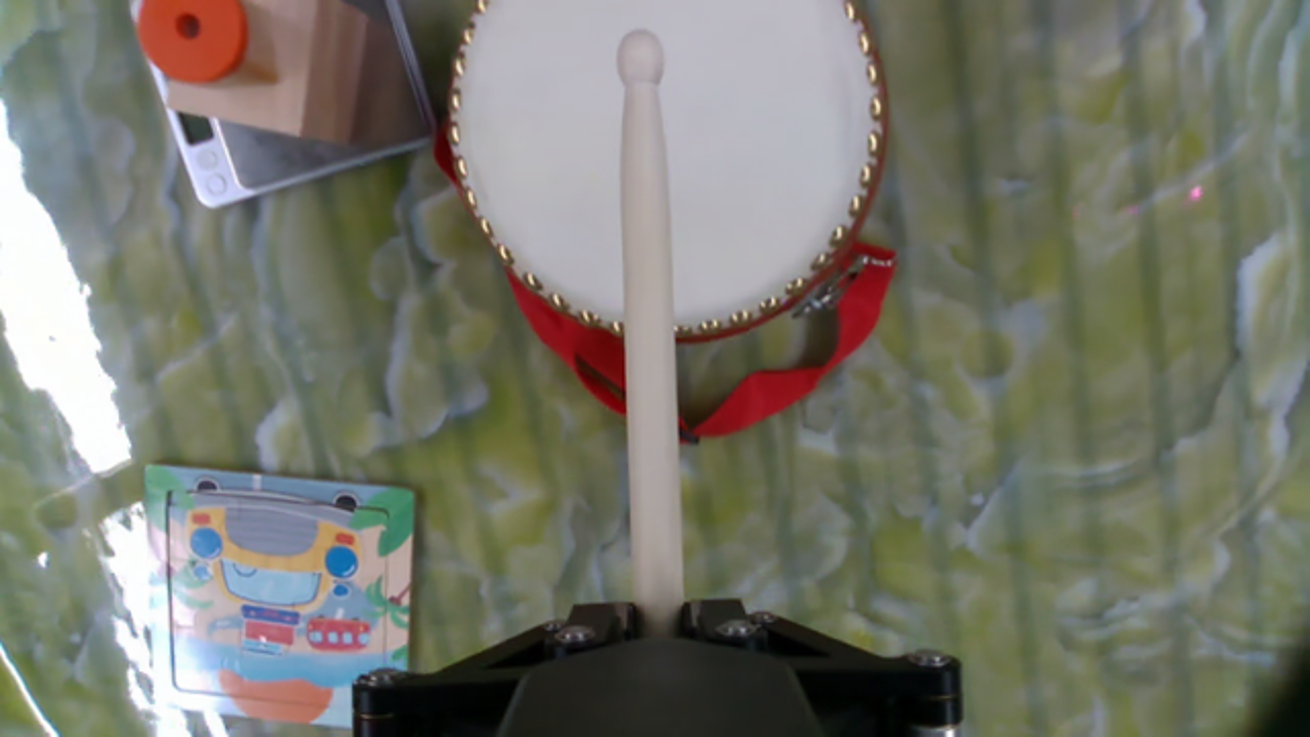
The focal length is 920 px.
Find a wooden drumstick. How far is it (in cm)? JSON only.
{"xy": [651, 467], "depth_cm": 17.3}
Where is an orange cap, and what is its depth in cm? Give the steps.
Pixel: (211, 41)
Edge pixels: (142, 41), (246, 41)
Size in the image = 246 − 142 = 104 px
Real size ≈ 4.0 cm
Distance = focal length × real size ÷ size in the image = 920 × 4.0 ÷ 104 = 35.4 cm
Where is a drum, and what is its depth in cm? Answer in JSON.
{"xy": [770, 89], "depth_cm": 34.5}
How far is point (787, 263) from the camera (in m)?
0.360
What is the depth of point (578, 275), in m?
0.364
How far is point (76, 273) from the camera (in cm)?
49.1
